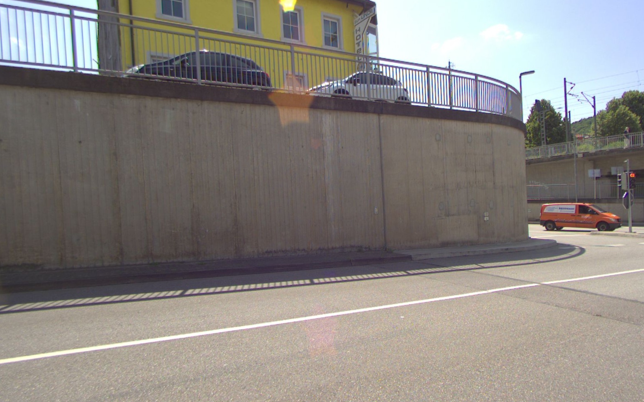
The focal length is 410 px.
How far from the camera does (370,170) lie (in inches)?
463

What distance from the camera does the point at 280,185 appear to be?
33.7ft

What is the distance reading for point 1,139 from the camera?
24.4ft

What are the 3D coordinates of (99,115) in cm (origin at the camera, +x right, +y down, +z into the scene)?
(-451, -167, 825)

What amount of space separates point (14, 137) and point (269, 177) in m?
5.14

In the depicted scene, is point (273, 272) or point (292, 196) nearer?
point (273, 272)

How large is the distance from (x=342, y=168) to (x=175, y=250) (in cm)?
484

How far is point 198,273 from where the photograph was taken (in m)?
8.05

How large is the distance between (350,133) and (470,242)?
19.2 feet

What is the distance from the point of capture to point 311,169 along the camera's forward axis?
425 inches

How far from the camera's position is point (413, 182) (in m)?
12.7

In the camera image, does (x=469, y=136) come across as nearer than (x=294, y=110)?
No

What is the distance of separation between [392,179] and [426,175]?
1415 millimetres

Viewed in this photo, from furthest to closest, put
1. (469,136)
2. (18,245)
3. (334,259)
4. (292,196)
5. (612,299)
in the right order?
(469,136), (292,196), (334,259), (18,245), (612,299)

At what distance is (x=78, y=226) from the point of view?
804 cm

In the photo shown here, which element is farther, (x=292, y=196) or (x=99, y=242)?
(x=292, y=196)

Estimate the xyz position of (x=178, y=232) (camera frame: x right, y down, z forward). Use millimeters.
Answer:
(-3178, 679, 9016)

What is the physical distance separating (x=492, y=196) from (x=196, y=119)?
1078 centimetres

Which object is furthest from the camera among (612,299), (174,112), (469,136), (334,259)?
(469,136)

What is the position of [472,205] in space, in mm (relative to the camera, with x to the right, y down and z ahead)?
(5250, 136, 14207)

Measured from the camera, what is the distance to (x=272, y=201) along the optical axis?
10181mm

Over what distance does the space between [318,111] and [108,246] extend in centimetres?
588

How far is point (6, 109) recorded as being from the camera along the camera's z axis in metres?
7.48
